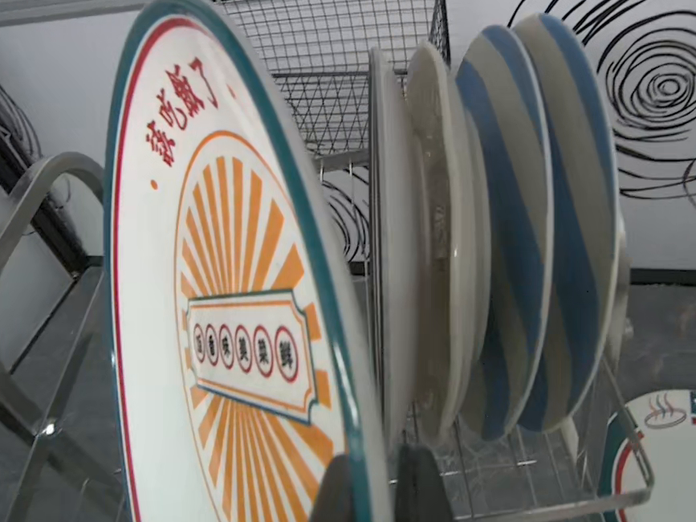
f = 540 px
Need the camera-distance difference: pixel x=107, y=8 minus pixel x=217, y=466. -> 40.0 centimetres
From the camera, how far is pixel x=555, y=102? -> 20.8 centimetres
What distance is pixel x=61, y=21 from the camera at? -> 64.9 centimetres
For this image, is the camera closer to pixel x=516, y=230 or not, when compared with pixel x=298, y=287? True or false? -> false
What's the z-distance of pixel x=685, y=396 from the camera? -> 55.5 centimetres
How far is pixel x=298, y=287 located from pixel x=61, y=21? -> 68.2 centimetres
